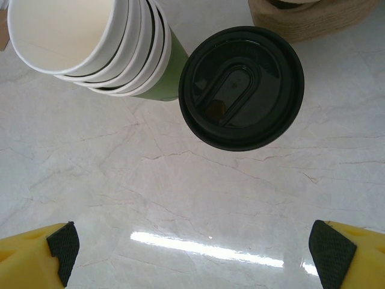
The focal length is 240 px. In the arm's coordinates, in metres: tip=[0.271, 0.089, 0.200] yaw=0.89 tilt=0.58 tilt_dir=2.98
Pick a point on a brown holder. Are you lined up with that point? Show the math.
Brown holder: pixel (312, 18)
Spot straight below the gripper: (243, 181)
Offset right in the picture ≈ 0.063 m
Offset up in the picture ≈ 0.132 m
Picture right, in the arm's axes = (cos(yaw), sin(yaw)) = (cos(0.89), sin(0.89)) = (0.629, 0.777)
Picture up, in the arm's axes = (-sin(yaw), cos(yaw)) = (-0.777, 0.629)
Move = offset right * picture right + offset up * picture up = 0.063 * (0.629, 0.777) + 0.132 * (-0.777, 0.629) = (-0.063, 0.132) m
Goal = tip + move = (0.271, 0.089) + (-0.063, 0.132) = (0.208, 0.221) m
Length of the move = sqrt((-0.063)^2 + 0.132^2) = 0.146 m
Lined up (within 0.02 m)? 0.146 >= 0.02, so no
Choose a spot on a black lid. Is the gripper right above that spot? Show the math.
Black lid: pixel (241, 87)
Spot straight below the gripper: (243, 181)
Offset right in the picture ≈ 0.012 m
Offset up in the picture ≈ 0.076 m
Picture right, in the arm's axes = (cos(yaw), sin(yaw)) = (cos(0.89), sin(0.89)) = (0.629, 0.777)
Picture up, in the arm's axes = (-sin(yaw), cos(yaw)) = (-0.777, 0.629)
Move = offset right * picture right + offset up * picture up = 0.012 * (0.629, 0.777) + 0.076 * (-0.777, 0.629) = (-0.052, 0.057) m
Goal = tip + move = (0.271, 0.089) + (-0.052, 0.057) = (0.219, 0.146) m
Length of the move = sqrt((-0.052)^2 + 0.057^2) = 0.077 m
Lined up (within 0.02 m)? 0.077 >= 0.02, so no
